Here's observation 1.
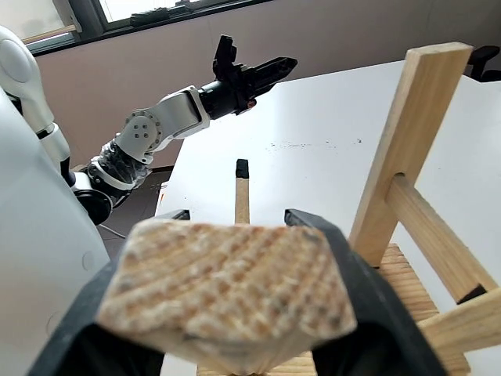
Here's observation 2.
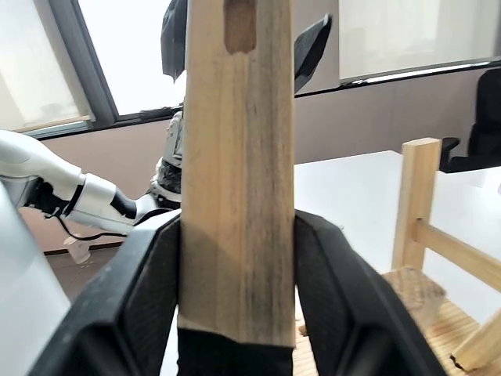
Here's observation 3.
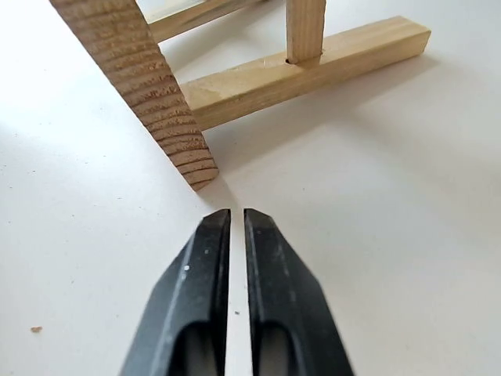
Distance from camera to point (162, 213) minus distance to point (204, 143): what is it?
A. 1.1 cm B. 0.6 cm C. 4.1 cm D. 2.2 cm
D. 2.2 cm
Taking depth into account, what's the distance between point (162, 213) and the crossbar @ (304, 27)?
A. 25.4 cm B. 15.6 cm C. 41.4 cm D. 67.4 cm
B. 15.6 cm
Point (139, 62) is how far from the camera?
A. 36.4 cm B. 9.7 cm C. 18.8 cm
B. 9.7 cm
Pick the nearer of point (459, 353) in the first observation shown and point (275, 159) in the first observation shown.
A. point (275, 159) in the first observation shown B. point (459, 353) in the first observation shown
B. point (459, 353) in the first observation shown
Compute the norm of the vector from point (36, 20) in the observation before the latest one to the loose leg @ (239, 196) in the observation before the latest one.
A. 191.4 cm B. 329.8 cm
A. 191.4 cm
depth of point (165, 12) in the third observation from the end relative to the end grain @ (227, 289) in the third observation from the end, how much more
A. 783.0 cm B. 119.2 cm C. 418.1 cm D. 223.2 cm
B. 119.2 cm
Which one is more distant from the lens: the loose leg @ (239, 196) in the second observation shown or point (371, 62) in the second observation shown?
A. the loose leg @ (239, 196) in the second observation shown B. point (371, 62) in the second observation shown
B. point (371, 62) in the second observation shown
